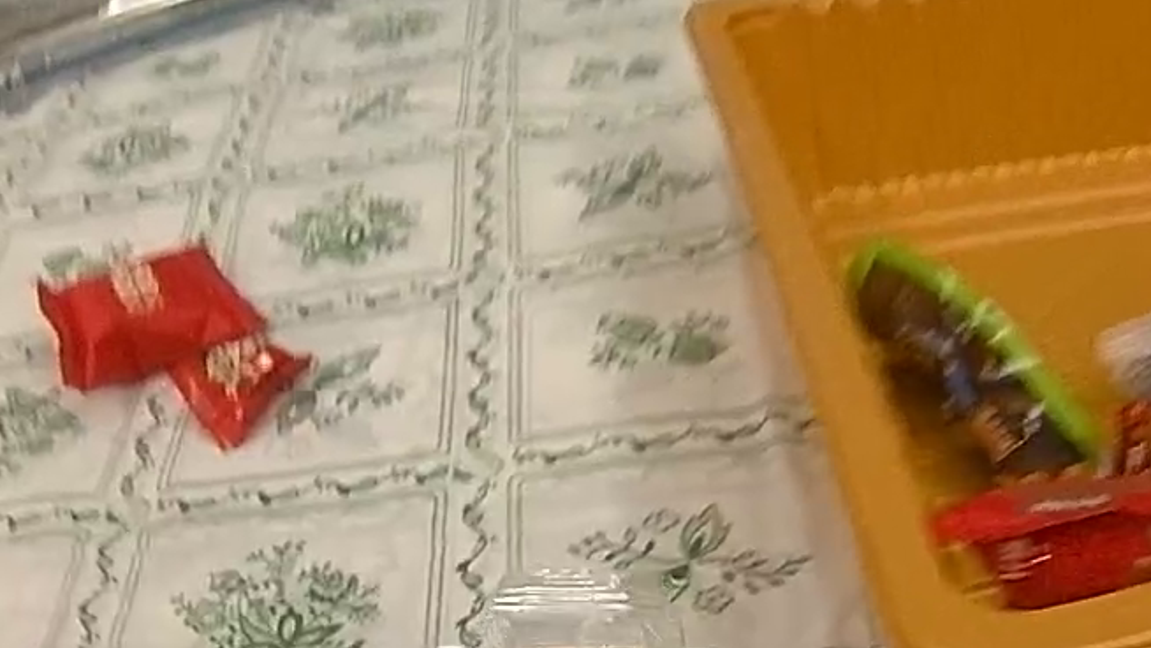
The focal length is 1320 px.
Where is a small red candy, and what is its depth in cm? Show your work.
Pixel: (141, 316)
Opposite edges: (134, 257), (167, 368)
Size in the image = √((167 - 134)² + (368 - 257)²) = 116 px
True size ≈ 3.7 cm
Depth = focal length · true size / size in the image = 1320 · 3.7 / 116 = 42.1 cm
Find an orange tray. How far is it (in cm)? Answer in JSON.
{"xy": [1100, 132], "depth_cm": 41.6}
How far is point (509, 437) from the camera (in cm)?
35.4
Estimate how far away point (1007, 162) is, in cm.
41.9
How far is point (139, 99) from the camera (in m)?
0.573
